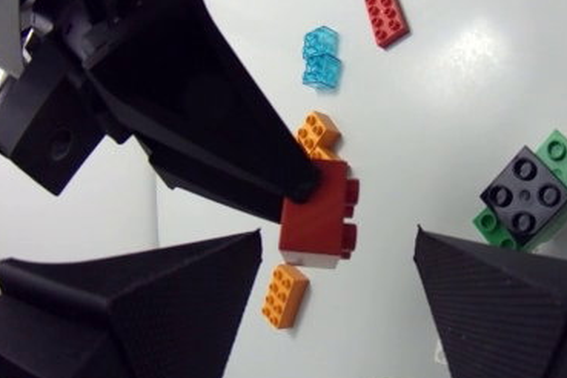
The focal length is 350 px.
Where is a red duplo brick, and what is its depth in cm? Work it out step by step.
Location: (315, 232)
Opposite edges: (316, 252), (326, 161)
Size in the image = √((326 − 316)² + (252 − 161)²) = 92 px
Physical size ≈ 2.9 cm
Depth = focal length × physical size / size in the image = 350 × 2.9 / 92 = 11.0 cm
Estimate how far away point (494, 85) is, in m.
0.226
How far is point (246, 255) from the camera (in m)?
0.100
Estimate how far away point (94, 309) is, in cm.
4.0
